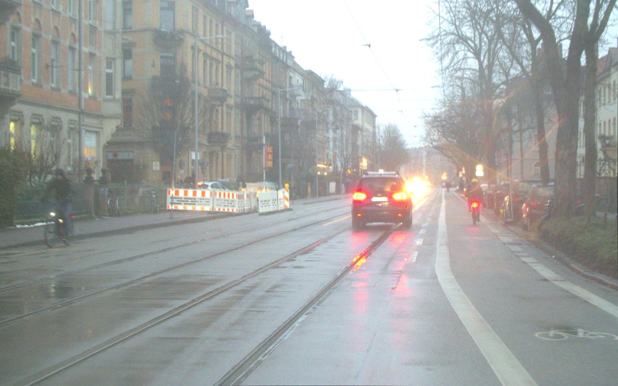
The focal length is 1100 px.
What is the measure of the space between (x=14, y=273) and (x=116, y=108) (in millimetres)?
44348

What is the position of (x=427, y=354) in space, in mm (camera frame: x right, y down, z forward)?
(1060, 1439, 9660)

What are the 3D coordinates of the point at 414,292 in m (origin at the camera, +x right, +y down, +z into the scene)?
(1.45, 1.39, 14.84)

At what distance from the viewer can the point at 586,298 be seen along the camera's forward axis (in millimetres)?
15350

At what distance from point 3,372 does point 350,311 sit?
199 inches

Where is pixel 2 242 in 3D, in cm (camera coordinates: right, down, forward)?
(-724, 125, 2620)

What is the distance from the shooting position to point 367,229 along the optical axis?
34272mm

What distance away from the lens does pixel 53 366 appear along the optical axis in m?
9.05

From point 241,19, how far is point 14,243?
26.2 m

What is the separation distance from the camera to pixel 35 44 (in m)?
49.7

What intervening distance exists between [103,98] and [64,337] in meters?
49.3

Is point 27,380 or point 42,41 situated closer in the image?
point 27,380

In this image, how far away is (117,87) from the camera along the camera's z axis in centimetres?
6095

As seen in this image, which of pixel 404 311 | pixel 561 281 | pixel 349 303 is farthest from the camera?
pixel 561 281

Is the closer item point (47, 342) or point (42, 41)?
point (47, 342)

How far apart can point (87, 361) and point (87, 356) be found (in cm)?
15

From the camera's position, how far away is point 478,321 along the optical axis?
11860 millimetres

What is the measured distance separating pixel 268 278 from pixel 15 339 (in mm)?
40382

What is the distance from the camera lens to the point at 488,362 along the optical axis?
9.31 metres

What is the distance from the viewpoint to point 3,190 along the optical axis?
31226mm

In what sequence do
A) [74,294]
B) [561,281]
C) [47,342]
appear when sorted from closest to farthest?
[47,342]
[561,281]
[74,294]

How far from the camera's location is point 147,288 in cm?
5043

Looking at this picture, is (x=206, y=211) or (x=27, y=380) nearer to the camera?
(x=27, y=380)
